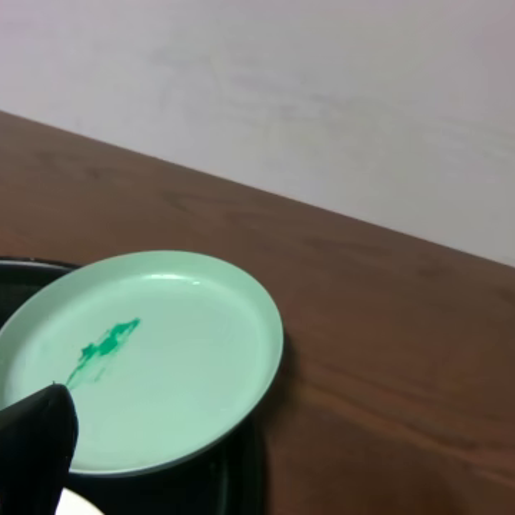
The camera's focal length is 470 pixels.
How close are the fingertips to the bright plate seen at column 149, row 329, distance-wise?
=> 25.8 centimetres.
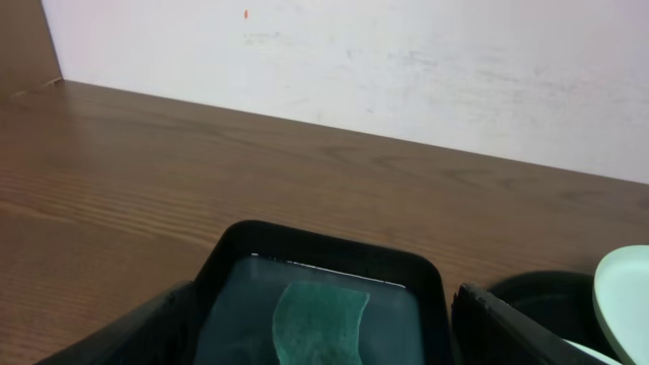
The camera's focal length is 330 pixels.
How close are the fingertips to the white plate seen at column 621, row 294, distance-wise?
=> 35.7 centimetres.
